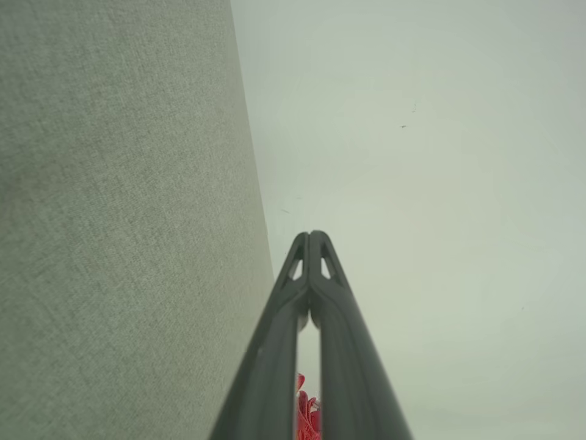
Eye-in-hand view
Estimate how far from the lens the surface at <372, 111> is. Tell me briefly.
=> The surface at <372, 111> lies at roughly 43.9 centimeters from the camera.
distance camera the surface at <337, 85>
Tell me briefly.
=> The camera sees the surface at <337, 85> at a depth of 43.5 centimeters.
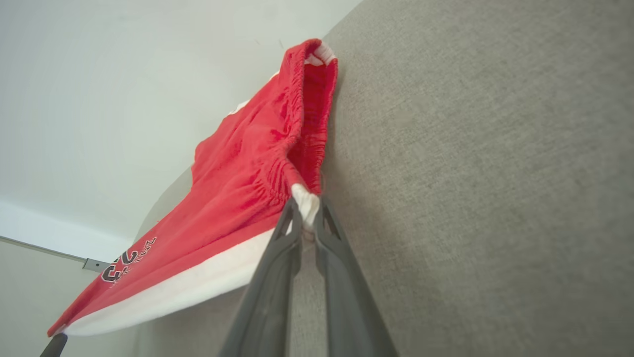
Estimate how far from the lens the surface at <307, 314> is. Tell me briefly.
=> The surface at <307, 314> lies at roughly 14.8 centimeters from the camera.
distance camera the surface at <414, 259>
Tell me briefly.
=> The camera sees the surface at <414, 259> at a depth of 12.1 centimeters.
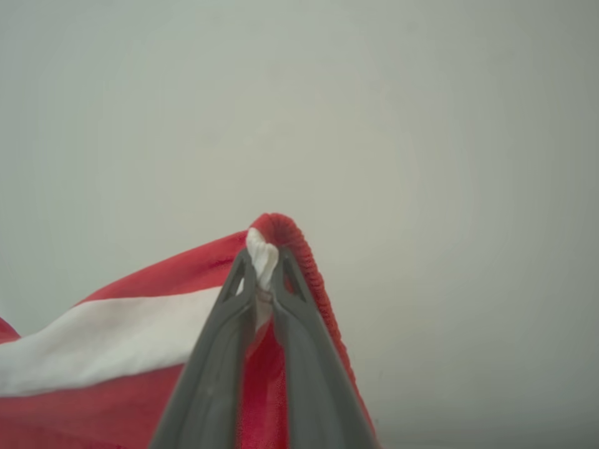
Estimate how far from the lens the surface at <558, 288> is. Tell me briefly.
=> The surface at <558, 288> lies at roughly 39.8 centimeters from the camera.
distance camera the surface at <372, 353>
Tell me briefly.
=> The camera sees the surface at <372, 353> at a depth of 47.3 centimeters.
